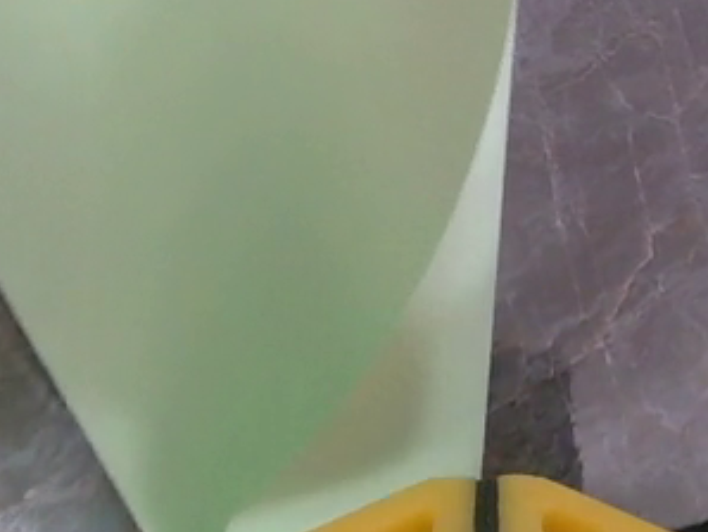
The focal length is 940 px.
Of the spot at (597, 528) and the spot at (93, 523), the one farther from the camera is the spot at (93, 523).
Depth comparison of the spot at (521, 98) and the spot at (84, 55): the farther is the spot at (521, 98).
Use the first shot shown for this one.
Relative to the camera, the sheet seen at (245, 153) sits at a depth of 11.8 cm.
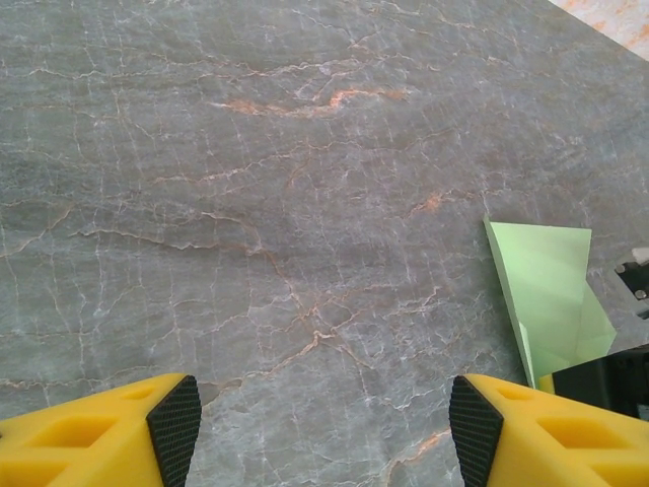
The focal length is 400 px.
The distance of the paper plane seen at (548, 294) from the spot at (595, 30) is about 45.8 cm.
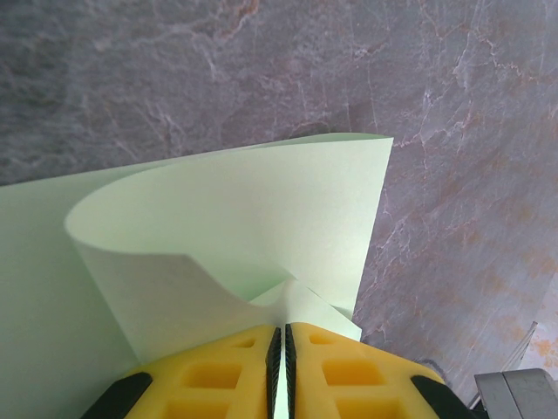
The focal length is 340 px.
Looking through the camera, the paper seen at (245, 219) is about 7.5 cm away.
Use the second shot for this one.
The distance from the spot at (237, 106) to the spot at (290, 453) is 22.3 cm.
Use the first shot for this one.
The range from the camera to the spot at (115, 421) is 11.8 cm.
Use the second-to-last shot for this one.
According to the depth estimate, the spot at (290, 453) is 22.7 cm from the camera.
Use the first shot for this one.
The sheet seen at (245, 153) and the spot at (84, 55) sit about 2.2 cm from each other.
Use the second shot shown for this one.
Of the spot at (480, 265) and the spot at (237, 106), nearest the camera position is the spot at (237, 106).
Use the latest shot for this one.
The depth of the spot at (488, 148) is 15.2 cm.
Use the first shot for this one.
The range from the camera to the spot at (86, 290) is 11.3 cm.
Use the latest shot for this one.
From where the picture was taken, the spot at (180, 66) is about 5.3 cm away.
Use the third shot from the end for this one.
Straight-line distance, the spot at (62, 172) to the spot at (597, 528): 7.0 cm.
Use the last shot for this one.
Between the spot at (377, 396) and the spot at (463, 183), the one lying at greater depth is the spot at (463, 183).
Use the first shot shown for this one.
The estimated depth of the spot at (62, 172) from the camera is 11.0 cm.
